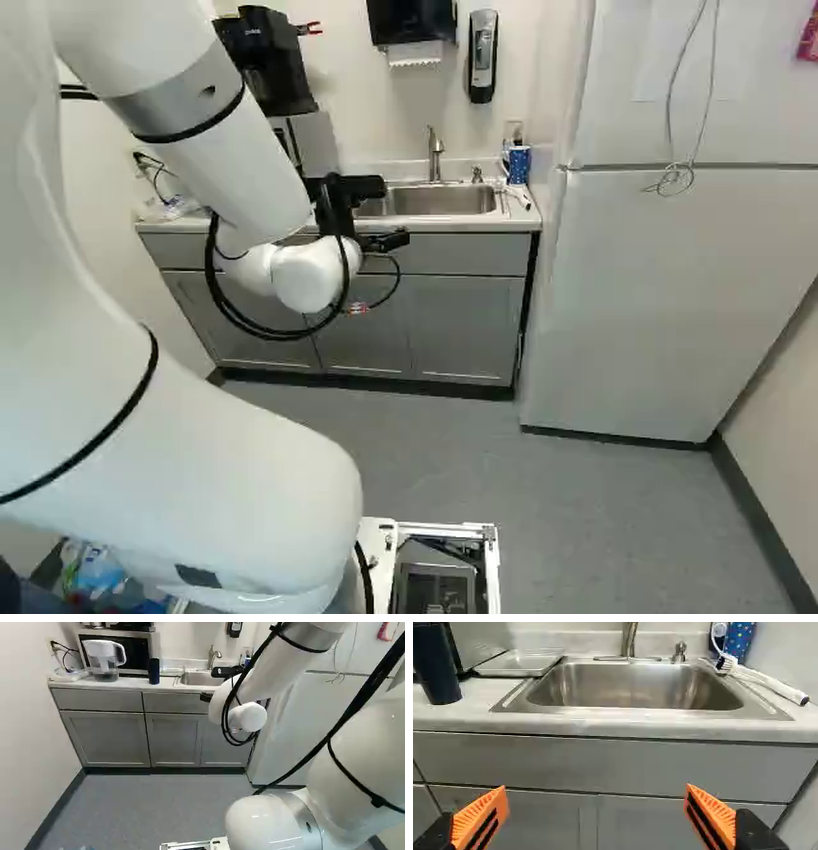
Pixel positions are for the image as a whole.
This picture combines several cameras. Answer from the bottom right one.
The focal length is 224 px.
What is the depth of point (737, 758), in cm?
42.9
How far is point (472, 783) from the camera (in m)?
0.517
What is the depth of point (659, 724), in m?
0.417
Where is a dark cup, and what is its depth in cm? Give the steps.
Pixel: (432, 665)
Edges: (414, 667), (451, 656)
Span in pixels = sqrt((451 - 414)^2 + (667 - 656)^2) = 39 px
Physical span: about 7.4 cm
Depth = focal length * physical span / span in pixels = 224 * 7.4 / 39 = 42.5 cm
